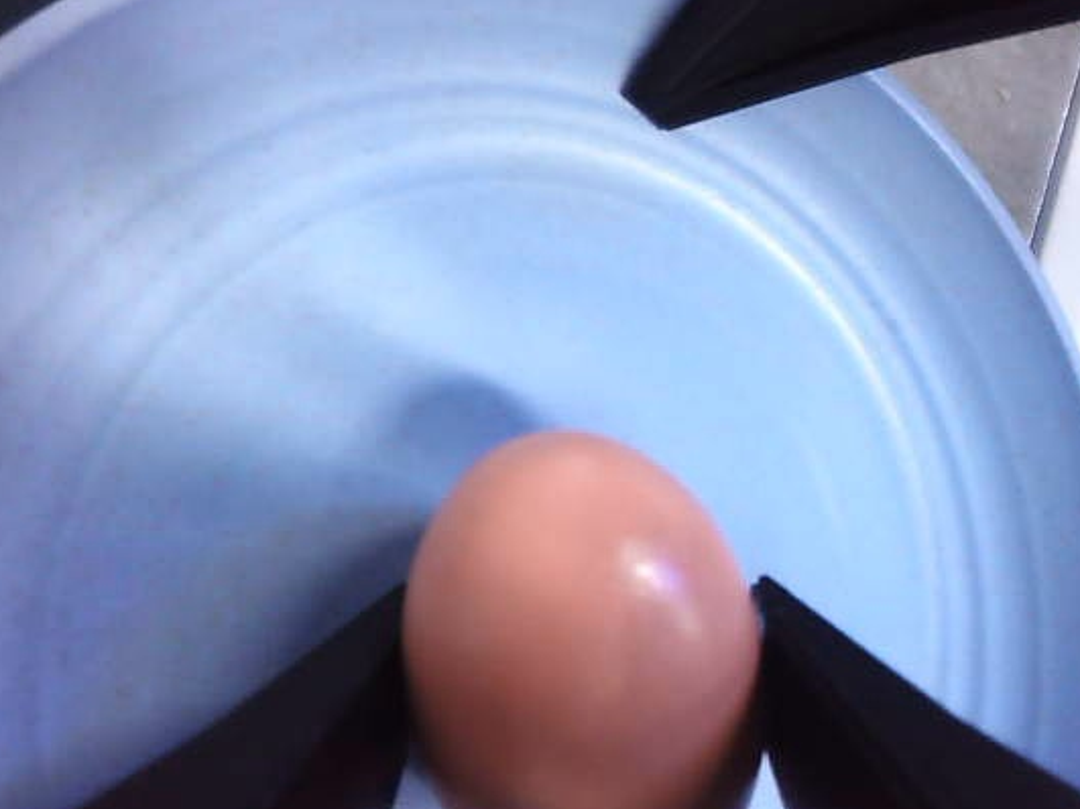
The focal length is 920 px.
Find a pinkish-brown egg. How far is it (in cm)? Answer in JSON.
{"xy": [582, 633], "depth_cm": 9.7}
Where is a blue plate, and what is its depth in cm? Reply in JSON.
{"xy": [308, 216], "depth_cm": 13.0}
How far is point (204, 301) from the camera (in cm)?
12.3
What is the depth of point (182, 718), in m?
0.115
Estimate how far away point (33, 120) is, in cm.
9.9
